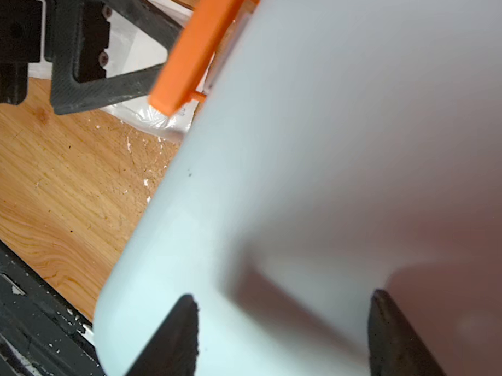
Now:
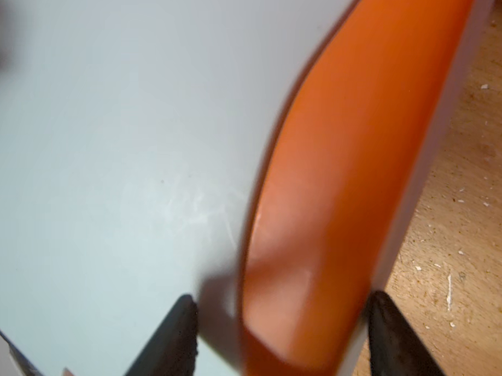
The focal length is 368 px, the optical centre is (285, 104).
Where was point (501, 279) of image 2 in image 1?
out of view
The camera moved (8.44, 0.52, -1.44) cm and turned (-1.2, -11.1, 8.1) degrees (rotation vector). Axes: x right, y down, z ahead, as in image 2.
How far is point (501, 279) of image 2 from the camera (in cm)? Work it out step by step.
Match in image 1: out of view, so can't triangulate
Estimated depth ~ 20.6 cm
